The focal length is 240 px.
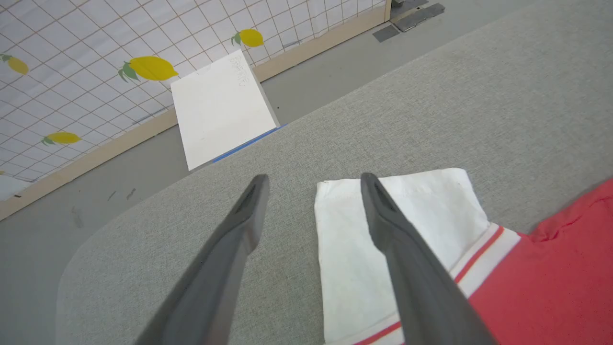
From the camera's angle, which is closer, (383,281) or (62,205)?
(383,281)

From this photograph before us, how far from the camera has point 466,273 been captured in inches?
6.15

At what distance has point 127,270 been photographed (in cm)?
22.4

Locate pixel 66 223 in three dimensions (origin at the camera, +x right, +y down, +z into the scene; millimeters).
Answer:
(-716, 179, 678)

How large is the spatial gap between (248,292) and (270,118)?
36.9cm

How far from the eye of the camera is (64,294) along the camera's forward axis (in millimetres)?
240

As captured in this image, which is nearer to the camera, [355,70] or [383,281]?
[383,281]

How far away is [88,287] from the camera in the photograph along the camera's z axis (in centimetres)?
23.1

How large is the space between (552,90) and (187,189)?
355 millimetres

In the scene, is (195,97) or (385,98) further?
(195,97)

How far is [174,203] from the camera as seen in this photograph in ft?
0.799

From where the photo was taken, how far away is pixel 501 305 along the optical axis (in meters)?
0.146

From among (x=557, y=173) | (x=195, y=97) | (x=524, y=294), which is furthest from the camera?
(x=195, y=97)

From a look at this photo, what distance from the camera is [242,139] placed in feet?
1.605

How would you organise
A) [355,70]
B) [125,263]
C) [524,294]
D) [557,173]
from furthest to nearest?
[355,70] → [125,263] → [557,173] → [524,294]

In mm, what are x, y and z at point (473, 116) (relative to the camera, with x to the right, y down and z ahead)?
(146, -42, 199)

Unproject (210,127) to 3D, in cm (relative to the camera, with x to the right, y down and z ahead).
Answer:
(-20.7, -8.2, 51.9)

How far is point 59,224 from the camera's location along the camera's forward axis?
26.88 inches

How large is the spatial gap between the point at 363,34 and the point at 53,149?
92.2 centimetres

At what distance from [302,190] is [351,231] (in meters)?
0.054

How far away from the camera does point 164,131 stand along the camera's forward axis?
714 mm

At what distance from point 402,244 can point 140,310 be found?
0.244 meters

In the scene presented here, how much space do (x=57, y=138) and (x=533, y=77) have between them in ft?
3.062
